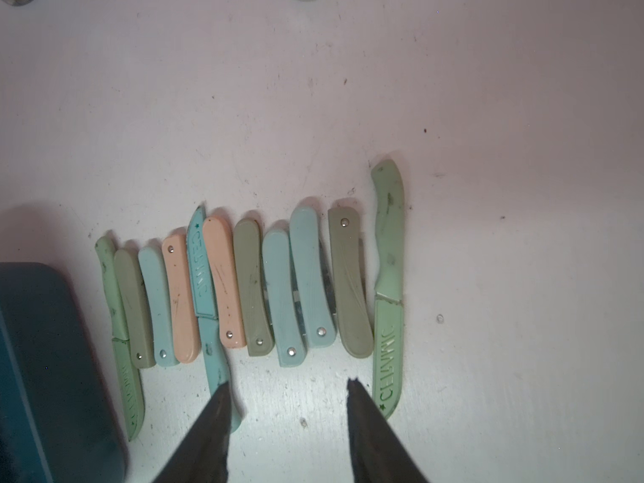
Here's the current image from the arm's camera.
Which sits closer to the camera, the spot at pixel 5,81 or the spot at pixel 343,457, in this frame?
the spot at pixel 343,457
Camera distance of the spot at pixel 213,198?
roughly 9.2 inches
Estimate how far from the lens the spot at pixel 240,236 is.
roughly 8.7 inches
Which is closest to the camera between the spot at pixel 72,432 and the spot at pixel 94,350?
the spot at pixel 72,432
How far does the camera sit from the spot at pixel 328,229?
roughly 8.3 inches
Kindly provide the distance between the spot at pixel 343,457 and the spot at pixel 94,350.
roughly 9.4 inches
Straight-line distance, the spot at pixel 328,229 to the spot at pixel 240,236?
roughly 2.8 inches
